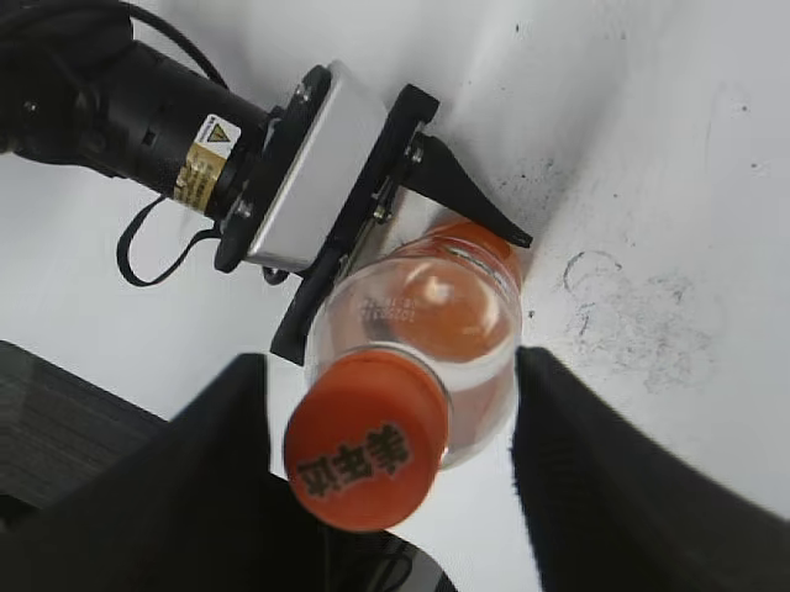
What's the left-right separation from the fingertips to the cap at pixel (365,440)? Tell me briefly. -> 5 mm to the left, roughly.
